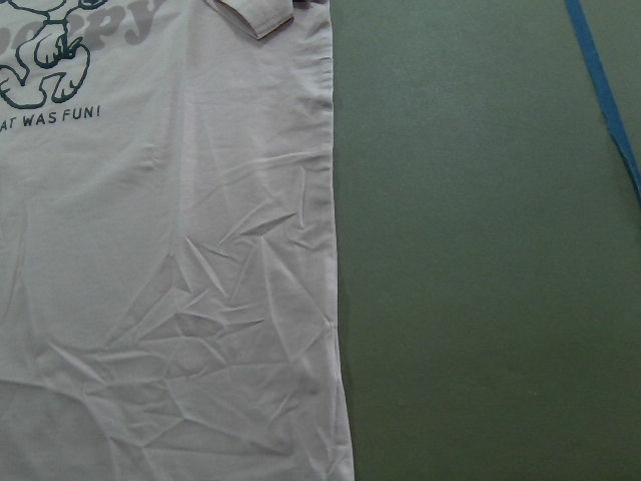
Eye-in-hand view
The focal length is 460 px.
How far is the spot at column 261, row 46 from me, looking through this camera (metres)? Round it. The camera sees the spot at column 261, row 46 at a depth of 0.36 metres.
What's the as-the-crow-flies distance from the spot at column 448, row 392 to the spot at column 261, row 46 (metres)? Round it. As the crow flies, the spot at column 448, row 392 to the spot at column 261, row 46 is 0.28 metres.
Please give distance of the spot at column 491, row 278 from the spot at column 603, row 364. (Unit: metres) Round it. Between the spot at column 491, row 278 and the spot at column 603, row 364, the distance is 0.08 metres.
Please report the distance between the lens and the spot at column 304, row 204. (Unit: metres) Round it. The distance between the lens and the spot at column 304, row 204 is 0.32 metres.
